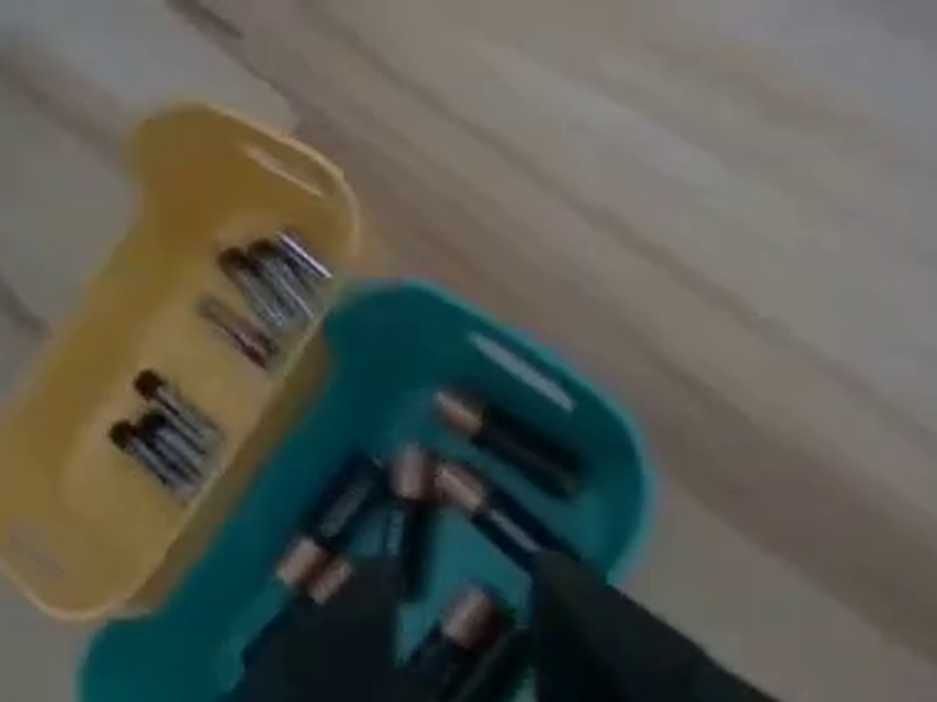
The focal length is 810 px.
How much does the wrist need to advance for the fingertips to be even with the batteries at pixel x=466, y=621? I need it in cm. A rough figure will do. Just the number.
11

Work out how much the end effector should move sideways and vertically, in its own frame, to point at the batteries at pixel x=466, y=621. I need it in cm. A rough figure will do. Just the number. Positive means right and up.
2, -7

